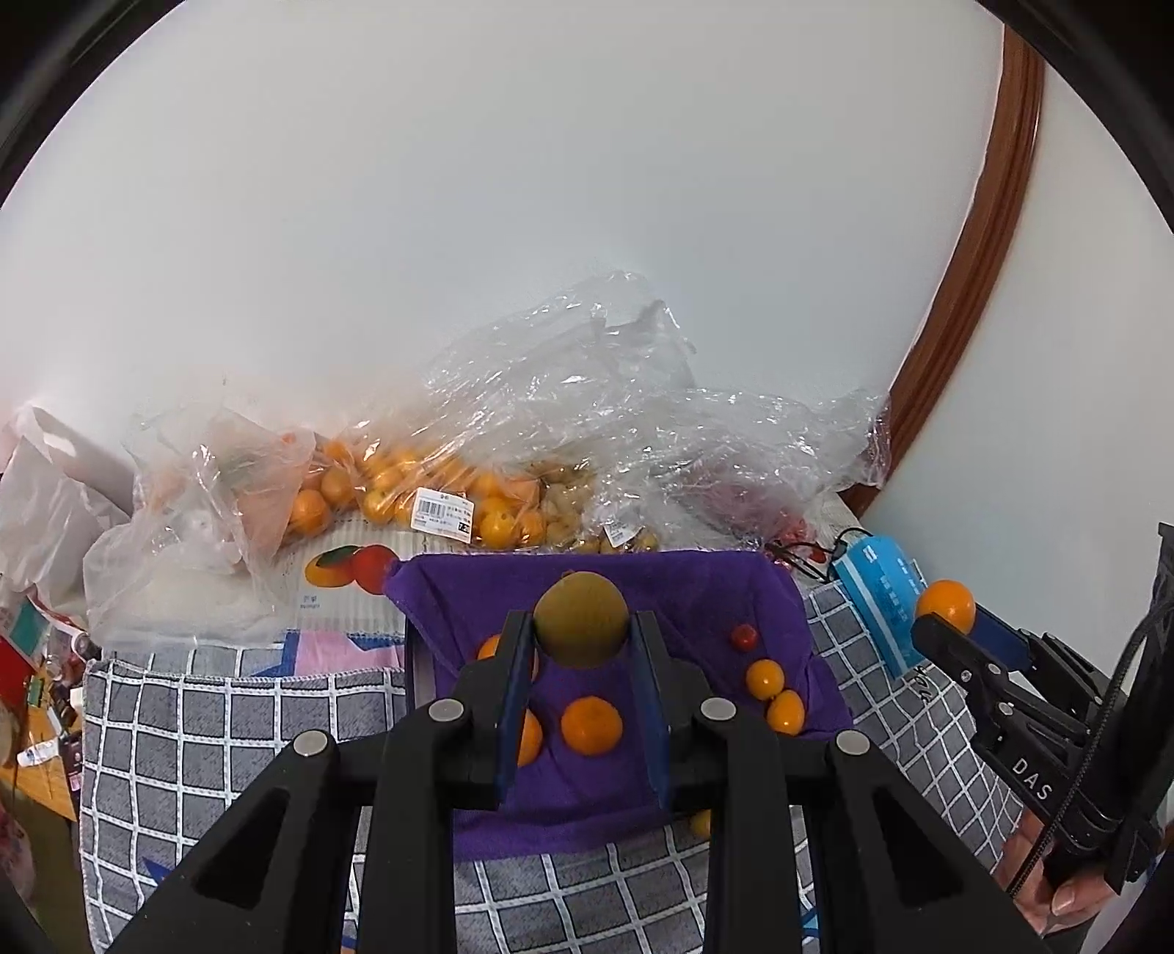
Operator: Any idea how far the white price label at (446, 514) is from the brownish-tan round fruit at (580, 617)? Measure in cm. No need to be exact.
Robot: 28
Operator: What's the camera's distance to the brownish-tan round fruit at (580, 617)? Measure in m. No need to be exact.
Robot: 0.11
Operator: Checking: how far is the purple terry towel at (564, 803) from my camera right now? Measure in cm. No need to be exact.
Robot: 24
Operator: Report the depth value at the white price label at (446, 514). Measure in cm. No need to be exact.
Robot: 37
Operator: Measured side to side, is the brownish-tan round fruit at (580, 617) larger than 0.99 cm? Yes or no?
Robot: yes
